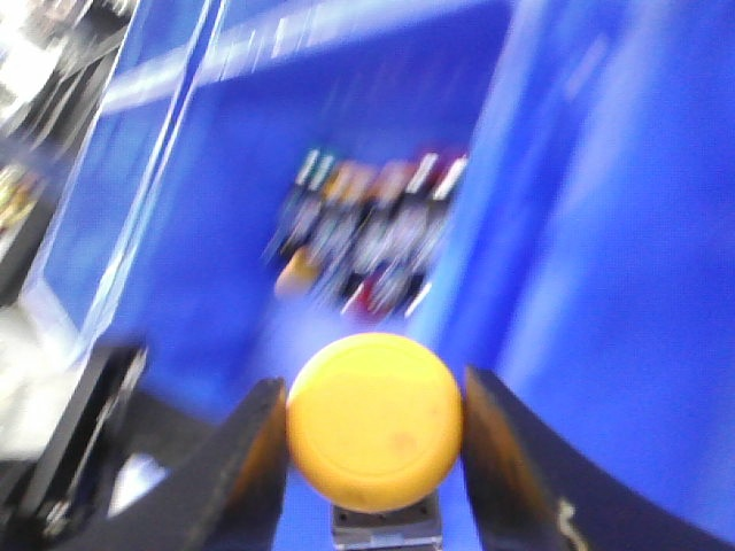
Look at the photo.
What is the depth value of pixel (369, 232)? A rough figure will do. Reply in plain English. Along the camera's viewing axis, pixel (369, 232) is 49 centimeters out.
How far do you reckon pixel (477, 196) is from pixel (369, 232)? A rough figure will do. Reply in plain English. Taking depth into account, pixel (477, 196) and pixel (369, 232) are 26 centimeters apart.
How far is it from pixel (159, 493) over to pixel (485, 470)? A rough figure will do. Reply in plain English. A string stretched from pixel (159, 493) to pixel (485, 470) would measure 5 centimeters.
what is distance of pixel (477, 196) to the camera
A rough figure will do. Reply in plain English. Pixel (477, 196) sits 24 centimeters from the camera.
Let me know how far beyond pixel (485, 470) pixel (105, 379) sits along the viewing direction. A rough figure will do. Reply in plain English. The difference in camera distance, pixel (105, 379) minus pixel (485, 470), is 11 centimeters.
